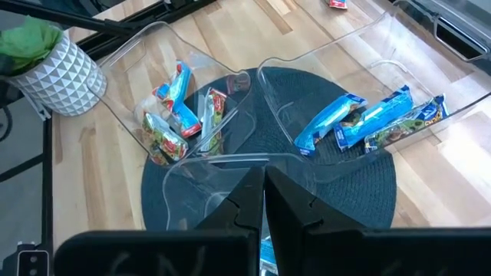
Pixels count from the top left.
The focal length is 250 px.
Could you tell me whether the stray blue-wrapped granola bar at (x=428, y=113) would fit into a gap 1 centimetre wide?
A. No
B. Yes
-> A
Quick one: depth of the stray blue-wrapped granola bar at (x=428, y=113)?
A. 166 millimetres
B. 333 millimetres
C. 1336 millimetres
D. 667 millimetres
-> B
